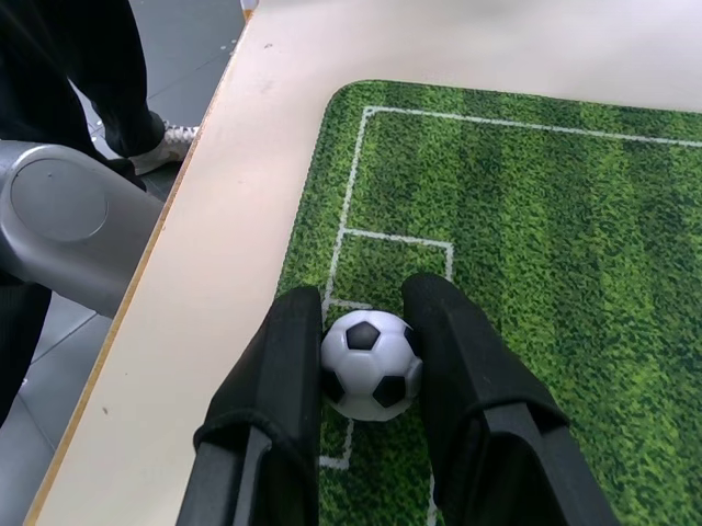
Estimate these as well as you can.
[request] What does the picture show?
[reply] A black two-fingered gripper is around a small toy ball on a green mat printed like a sports field, on a pale table.
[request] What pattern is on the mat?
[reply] It has a grass print in lighter and darker green stripes, with white field lines.
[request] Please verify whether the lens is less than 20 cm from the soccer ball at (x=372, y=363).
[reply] yes
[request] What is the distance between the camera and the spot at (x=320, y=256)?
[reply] roughly 11.4 cm
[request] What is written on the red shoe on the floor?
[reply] The shoe is whitish, not red, and no writing is visible.
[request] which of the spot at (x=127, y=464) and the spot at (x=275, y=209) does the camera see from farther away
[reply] the spot at (x=275, y=209)
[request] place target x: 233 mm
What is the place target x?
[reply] 233 mm
